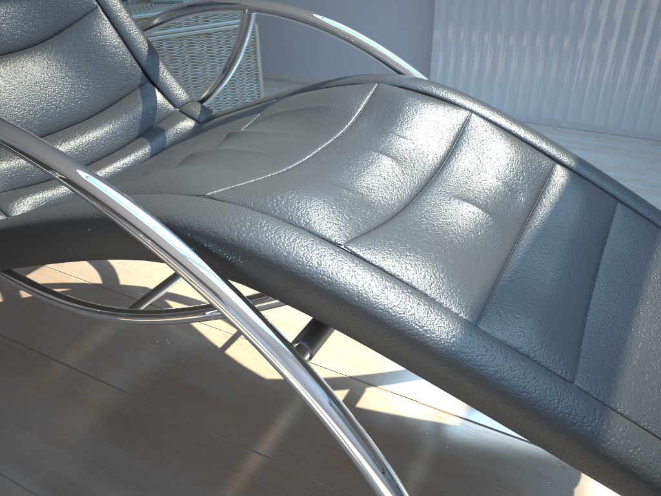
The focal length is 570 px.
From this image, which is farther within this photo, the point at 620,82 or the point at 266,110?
the point at 620,82

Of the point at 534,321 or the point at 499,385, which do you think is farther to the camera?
the point at 534,321

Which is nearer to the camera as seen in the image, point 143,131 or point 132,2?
point 143,131

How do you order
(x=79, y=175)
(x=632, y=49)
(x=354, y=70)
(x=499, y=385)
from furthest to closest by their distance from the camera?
(x=354, y=70)
(x=632, y=49)
(x=79, y=175)
(x=499, y=385)

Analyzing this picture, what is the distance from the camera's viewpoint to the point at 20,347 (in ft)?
4.35

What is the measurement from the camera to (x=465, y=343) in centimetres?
62

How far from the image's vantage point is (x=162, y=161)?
1.15m

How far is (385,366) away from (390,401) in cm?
10

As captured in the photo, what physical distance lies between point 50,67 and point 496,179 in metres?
1.00

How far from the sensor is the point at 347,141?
972mm

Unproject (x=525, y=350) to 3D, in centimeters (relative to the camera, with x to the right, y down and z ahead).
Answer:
(22, 12, 66)

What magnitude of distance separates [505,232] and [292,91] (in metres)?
0.63

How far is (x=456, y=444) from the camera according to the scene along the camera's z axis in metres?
1.06

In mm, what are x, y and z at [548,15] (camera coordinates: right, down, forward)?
(849, -905, 2231)

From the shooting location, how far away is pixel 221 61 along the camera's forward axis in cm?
232

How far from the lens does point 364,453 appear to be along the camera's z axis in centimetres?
66

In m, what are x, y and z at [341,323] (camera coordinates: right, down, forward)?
(0.01, 0.08, 0.64)

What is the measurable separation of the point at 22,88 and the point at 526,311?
111 cm

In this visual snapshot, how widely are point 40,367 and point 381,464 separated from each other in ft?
3.03

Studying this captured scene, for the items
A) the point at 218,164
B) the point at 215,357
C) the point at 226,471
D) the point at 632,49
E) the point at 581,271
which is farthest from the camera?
the point at 632,49

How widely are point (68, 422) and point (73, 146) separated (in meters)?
0.58

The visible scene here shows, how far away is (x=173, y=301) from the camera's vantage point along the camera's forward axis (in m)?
1.46

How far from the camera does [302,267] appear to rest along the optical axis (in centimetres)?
64
